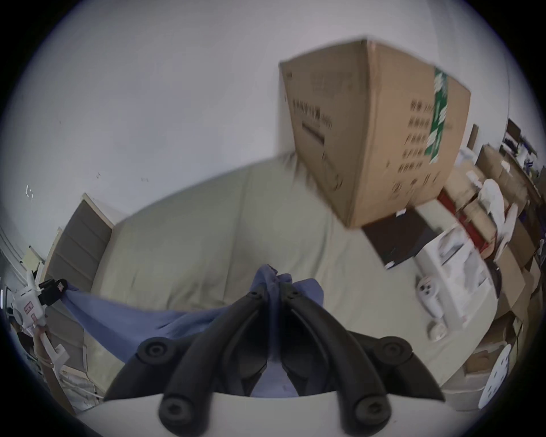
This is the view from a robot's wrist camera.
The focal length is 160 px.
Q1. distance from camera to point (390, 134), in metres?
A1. about 0.256 m

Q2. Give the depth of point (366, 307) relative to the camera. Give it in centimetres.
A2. about 32.3 cm

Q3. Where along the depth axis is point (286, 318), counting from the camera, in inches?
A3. about 3.2 in

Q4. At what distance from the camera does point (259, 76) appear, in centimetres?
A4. about 56.0 cm

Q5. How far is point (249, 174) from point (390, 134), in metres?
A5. about 0.663 m

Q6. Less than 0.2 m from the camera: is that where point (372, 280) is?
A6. no

